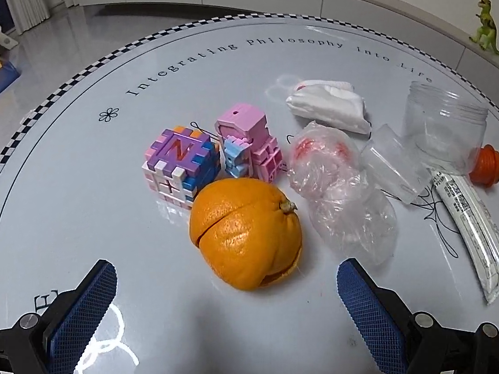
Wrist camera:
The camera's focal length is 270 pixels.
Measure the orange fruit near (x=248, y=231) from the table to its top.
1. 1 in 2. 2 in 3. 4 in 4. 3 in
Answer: 2
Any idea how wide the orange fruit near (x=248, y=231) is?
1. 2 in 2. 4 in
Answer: 1
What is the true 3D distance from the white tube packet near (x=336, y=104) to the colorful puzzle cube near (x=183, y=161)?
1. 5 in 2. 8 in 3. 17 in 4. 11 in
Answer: 1
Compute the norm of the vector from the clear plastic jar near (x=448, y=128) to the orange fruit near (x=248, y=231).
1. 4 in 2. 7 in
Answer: 2
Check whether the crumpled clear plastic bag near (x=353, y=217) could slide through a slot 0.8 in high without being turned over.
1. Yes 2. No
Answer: 2
